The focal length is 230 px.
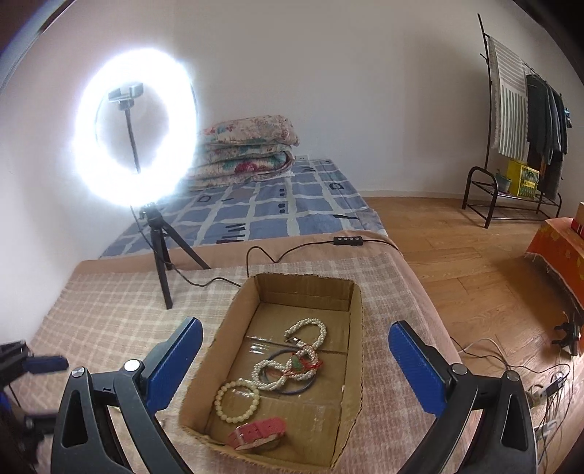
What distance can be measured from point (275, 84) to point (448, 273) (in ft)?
4.898

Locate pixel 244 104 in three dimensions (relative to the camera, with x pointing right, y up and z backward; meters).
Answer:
(-0.329, 0.992, -1.233)

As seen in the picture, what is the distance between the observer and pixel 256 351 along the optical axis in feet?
0.985

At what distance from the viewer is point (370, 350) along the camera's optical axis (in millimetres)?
286

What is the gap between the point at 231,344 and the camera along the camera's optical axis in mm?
287

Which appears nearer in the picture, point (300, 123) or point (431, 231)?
point (431, 231)

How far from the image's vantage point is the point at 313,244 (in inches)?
20.74

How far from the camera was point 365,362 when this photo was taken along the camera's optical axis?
0.271 meters

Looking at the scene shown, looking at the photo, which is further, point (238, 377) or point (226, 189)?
point (226, 189)

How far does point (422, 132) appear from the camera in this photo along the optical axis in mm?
1308

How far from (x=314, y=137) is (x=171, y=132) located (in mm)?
1324

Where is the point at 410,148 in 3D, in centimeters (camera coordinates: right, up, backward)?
(87.6, 78.9, -139.2)

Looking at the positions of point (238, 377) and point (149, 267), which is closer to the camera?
point (238, 377)

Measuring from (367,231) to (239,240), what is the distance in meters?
0.348

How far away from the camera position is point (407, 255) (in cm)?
101.2

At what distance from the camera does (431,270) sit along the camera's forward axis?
0.896m

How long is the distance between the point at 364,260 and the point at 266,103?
131.5cm

